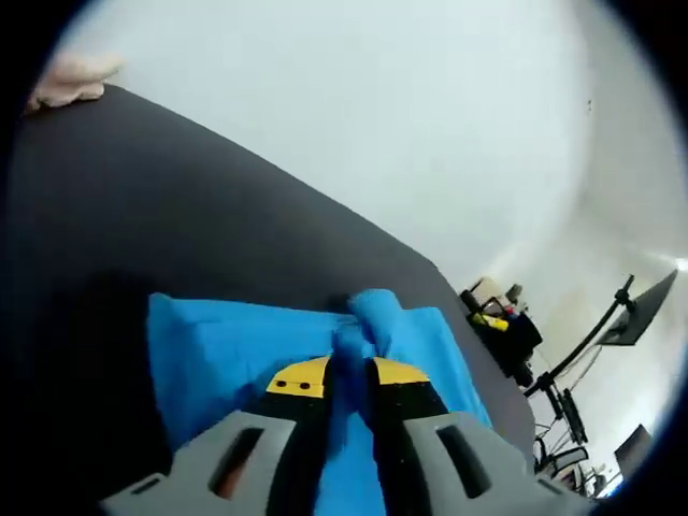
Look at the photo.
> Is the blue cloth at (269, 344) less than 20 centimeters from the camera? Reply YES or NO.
YES
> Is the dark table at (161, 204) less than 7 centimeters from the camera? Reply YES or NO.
NO
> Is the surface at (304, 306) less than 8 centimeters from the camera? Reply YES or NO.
NO
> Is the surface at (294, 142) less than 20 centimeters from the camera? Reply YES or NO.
NO
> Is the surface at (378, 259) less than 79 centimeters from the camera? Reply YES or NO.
YES
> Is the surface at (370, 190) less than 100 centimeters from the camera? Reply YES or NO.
YES
